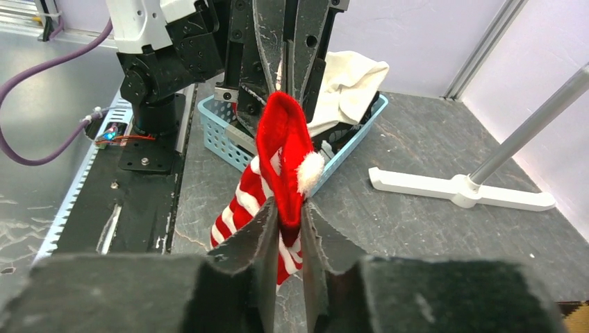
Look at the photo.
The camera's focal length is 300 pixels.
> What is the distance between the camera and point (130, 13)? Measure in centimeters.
33.7 cm
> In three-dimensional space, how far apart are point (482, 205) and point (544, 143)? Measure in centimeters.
25.7 cm
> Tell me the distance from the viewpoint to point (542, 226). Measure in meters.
0.539 m
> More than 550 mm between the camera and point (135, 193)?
No
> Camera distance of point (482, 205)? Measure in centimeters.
54.2 cm
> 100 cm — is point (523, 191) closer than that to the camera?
Yes
